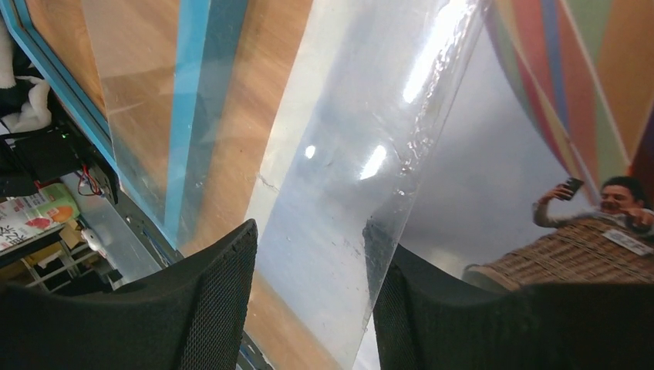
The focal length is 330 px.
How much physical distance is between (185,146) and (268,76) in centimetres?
8.4

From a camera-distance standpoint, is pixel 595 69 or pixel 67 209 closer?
pixel 595 69

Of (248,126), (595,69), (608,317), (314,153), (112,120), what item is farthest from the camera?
(112,120)

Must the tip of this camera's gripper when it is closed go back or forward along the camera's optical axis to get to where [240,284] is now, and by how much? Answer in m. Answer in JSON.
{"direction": "back", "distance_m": 0.035}

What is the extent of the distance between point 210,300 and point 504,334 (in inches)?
2.81

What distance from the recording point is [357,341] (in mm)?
209

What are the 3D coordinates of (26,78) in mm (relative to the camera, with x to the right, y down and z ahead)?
(-411, -145, 454)

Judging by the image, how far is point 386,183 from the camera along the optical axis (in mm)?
135

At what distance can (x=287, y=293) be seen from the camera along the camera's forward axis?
240 mm

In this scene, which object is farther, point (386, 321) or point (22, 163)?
point (22, 163)

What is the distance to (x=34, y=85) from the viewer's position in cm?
46.2

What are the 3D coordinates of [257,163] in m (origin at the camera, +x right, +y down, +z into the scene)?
(-0.040, -0.012, 0.197)

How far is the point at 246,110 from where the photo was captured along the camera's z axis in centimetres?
18.1

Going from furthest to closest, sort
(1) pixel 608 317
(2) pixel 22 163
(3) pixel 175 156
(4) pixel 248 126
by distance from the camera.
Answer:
(2) pixel 22 163 > (3) pixel 175 156 > (4) pixel 248 126 > (1) pixel 608 317

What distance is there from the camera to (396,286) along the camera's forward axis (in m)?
0.08

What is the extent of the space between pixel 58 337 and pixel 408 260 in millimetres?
78

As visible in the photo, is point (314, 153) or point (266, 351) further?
point (266, 351)

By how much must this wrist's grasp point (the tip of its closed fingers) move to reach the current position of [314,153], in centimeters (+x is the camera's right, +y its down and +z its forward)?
(0.1, -3.3, 0.6)

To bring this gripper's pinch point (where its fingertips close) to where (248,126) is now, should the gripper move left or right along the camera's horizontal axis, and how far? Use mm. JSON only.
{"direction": "left", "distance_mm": 36}

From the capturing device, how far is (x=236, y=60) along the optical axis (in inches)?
6.61

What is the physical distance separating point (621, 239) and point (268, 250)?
0.19 metres

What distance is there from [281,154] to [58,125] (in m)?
0.48

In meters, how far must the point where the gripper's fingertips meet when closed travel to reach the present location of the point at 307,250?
0.05

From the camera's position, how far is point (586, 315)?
0.03 m

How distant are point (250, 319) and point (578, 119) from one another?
12.83 inches

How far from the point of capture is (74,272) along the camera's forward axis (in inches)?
151.00

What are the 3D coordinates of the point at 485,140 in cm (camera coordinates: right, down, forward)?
(4.9, -1.3, 10.1)
